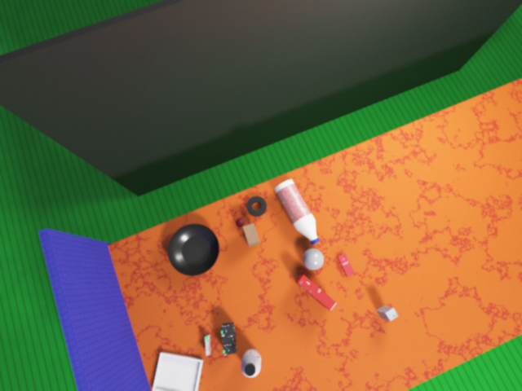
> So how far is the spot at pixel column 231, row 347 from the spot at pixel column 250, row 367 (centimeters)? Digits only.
10
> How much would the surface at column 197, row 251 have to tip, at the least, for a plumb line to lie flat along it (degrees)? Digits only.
90
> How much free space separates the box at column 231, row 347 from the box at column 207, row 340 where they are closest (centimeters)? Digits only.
4
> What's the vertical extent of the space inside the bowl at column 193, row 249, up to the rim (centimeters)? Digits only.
4
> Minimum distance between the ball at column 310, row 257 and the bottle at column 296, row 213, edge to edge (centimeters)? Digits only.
1
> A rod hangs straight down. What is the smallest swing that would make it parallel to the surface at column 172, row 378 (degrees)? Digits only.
90
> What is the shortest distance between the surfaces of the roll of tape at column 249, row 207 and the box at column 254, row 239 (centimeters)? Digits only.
3
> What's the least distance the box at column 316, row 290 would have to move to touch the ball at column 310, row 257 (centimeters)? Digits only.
3
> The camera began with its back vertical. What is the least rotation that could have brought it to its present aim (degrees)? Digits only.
76
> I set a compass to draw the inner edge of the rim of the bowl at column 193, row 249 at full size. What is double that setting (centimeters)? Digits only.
16
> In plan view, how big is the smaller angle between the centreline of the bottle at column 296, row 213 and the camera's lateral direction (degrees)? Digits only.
62
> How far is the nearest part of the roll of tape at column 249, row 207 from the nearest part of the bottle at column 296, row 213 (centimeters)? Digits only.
4
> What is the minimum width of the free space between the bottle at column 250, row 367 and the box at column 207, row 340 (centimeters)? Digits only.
10
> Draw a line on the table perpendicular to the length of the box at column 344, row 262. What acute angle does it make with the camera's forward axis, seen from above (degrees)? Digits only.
67
